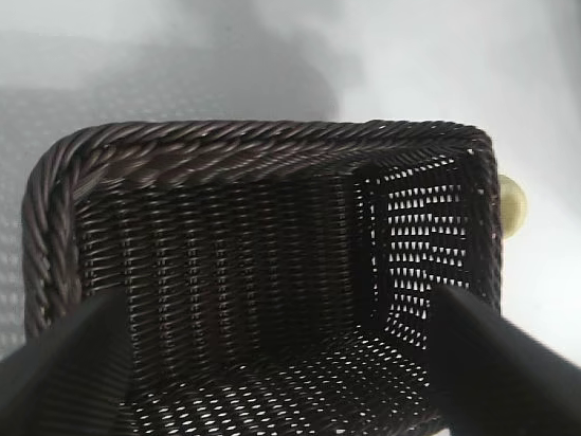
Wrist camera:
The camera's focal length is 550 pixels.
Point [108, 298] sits 107 mm from the camera.
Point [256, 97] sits 384 mm from the camera.
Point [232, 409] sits 321 mm from the camera.
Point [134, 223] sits 320 mm from the camera.
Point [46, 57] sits 303 mm from the camera.
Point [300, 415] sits 323 mm from the camera.
